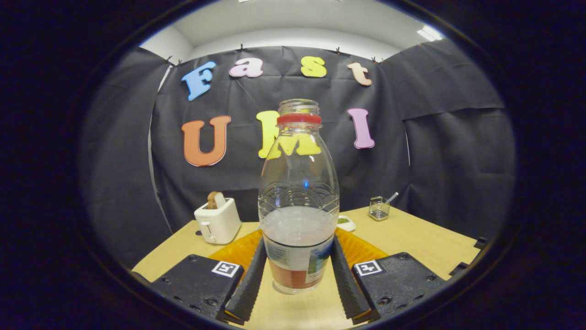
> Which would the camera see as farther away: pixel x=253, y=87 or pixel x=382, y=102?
Pixel x=382, y=102
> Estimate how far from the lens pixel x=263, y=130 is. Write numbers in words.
Seventy-seven centimetres
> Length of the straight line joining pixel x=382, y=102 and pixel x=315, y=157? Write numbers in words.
One hundred twenty-one centimetres
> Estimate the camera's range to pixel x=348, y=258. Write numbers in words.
Nine centimetres
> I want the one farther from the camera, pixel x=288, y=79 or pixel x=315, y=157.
Pixel x=288, y=79
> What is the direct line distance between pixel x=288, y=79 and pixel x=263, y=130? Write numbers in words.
Forty-six centimetres
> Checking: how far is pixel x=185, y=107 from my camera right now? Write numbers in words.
Sixty-seven centimetres
